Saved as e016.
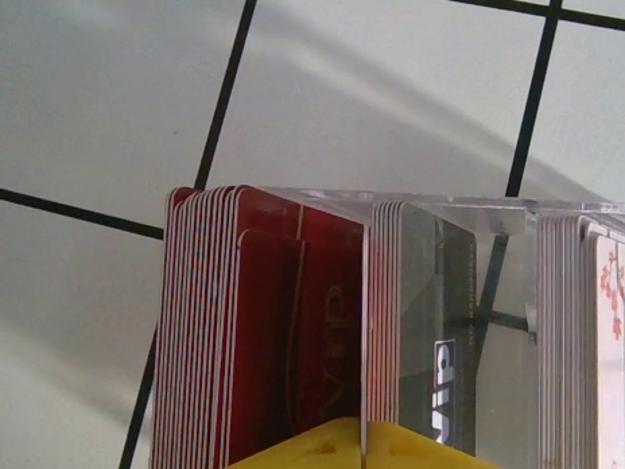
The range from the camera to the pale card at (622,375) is 5 in.
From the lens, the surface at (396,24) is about 7 in away.
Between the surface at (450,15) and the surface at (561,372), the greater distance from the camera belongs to the surface at (450,15).
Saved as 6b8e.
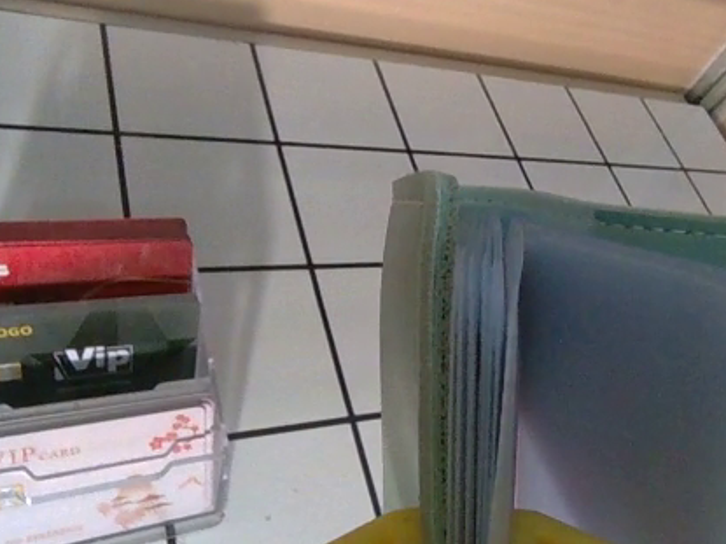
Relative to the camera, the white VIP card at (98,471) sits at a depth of 11 in.
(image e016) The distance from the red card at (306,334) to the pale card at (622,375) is 3 in.
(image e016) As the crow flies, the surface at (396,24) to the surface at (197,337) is 5 in.
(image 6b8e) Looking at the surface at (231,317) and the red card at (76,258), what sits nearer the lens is the red card at (76,258).
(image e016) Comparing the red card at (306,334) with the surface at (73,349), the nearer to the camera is the red card at (306,334).
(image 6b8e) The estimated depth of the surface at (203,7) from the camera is 21 in.
